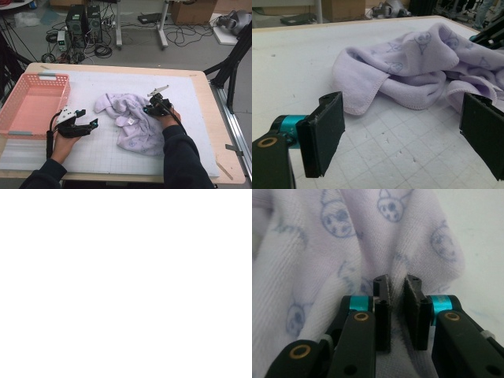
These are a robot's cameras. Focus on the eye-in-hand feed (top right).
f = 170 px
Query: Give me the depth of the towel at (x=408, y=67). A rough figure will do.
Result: 21 cm.
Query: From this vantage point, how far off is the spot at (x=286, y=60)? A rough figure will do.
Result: 25 cm.
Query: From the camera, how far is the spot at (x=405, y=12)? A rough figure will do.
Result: 237 cm.
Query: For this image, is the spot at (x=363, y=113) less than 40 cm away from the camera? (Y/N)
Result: Y.
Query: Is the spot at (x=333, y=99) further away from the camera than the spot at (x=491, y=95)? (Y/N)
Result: N.
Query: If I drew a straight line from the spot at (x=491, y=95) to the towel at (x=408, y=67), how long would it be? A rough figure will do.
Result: 10 cm.
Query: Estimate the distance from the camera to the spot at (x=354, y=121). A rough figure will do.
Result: 18 cm.
